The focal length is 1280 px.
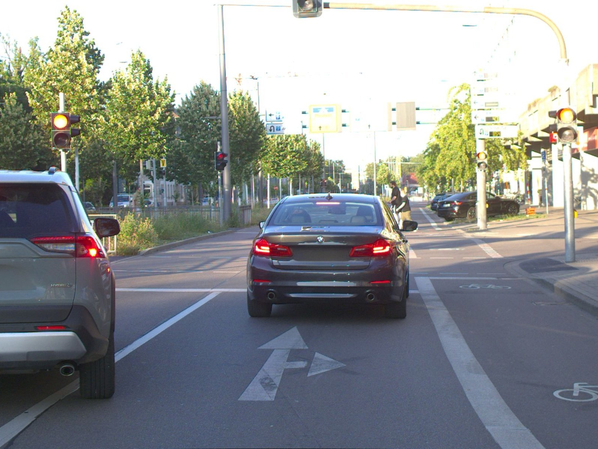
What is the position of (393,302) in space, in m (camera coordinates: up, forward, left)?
(-0.90, 14.81, -1.09)

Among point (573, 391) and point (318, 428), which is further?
point (573, 391)

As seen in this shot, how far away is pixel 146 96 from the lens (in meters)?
44.4

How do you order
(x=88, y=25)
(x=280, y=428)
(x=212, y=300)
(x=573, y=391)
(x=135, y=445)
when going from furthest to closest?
(x=88, y=25)
(x=212, y=300)
(x=573, y=391)
(x=280, y=428)
(x=135, y=445)

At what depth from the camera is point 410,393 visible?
9.49 metres

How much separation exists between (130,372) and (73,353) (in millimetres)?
2377

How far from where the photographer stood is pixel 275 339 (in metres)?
12.9

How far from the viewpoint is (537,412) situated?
8827mm

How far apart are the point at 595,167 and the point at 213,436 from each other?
6578cm

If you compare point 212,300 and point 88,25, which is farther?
point 88,25

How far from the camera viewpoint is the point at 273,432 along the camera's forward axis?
8034 millimetres

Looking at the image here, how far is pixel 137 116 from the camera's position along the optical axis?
44371 mm

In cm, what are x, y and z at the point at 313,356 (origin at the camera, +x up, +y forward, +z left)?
(-119, 1159, -13)

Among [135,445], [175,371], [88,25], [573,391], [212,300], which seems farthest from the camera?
[88,25]

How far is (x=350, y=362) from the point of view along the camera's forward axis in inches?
440

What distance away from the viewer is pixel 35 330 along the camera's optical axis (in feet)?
26.7

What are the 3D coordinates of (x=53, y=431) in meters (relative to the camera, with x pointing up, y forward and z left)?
(-1.29, 8.00, 1.54)

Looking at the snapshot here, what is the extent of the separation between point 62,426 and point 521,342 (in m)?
5.89

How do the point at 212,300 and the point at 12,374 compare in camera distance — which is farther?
the point at 212,300

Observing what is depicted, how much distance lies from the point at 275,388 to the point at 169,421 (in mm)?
1458

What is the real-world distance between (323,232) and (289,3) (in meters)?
13.1

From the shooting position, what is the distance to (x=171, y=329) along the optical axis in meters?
13.7

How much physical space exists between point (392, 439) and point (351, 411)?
1.06 meters
